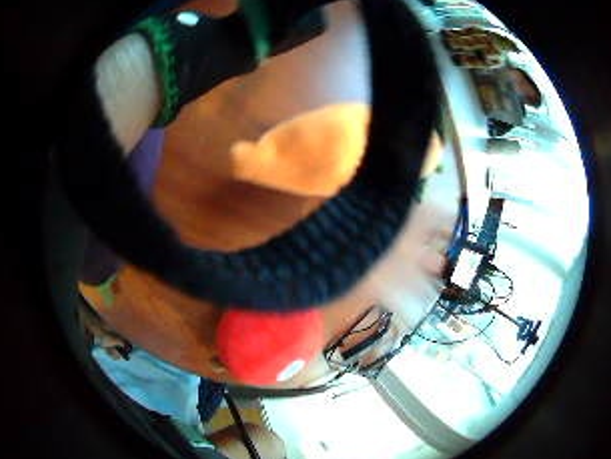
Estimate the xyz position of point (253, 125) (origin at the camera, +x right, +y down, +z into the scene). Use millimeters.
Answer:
(-27, -51, 63)

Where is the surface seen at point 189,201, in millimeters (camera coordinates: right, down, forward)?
(-59, -14, 65)

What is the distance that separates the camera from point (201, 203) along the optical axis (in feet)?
0.22

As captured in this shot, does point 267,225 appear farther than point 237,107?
Yes

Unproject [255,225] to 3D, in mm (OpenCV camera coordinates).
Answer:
(-28, -2, 83)

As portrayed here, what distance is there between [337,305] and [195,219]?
0.16 m

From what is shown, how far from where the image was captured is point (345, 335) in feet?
0.65

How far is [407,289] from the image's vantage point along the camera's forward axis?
0.24 metres

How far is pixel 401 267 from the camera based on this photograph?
194 millimetres

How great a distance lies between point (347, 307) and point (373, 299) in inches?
1.96

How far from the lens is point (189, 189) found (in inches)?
2.46

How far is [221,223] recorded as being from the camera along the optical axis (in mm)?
75

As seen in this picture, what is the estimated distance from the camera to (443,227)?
0.22 metres

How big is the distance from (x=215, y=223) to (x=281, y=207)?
0.123 feet

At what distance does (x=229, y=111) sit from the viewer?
56mm

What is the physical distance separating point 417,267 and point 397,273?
2.69 inches

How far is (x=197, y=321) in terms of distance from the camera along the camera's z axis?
3.66 inches

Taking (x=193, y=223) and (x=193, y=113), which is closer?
(x=193, y=113)

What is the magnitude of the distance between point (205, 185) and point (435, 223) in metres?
0.30
